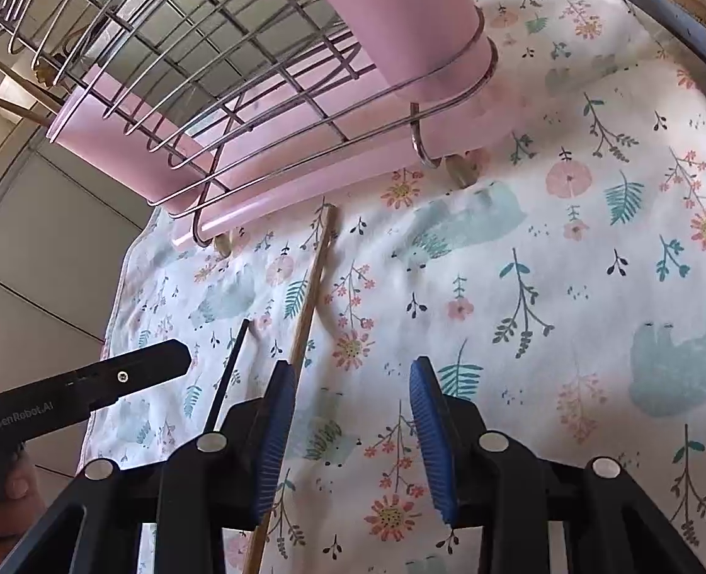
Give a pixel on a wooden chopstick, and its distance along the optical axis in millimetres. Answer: (x=310, y=302), 206 mm
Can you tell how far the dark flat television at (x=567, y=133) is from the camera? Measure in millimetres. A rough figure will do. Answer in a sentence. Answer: I can't find the dark flat television in this picture.
